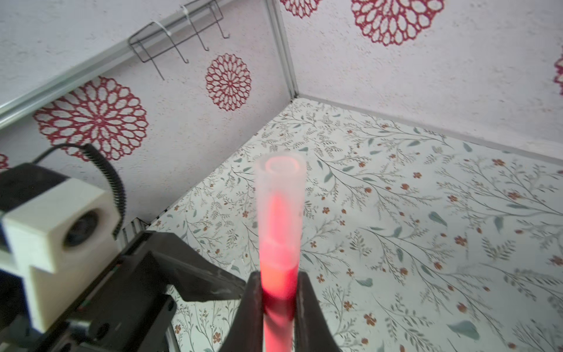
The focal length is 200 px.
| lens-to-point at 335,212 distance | 44 cm |
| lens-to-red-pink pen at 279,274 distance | 7 cm |
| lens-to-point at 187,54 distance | 56 cm |
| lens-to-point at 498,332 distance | 26 cm |
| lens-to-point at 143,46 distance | 47 cm |
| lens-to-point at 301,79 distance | 79 cm |
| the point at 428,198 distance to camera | 40 cm |
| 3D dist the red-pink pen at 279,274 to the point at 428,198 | 45 cm |
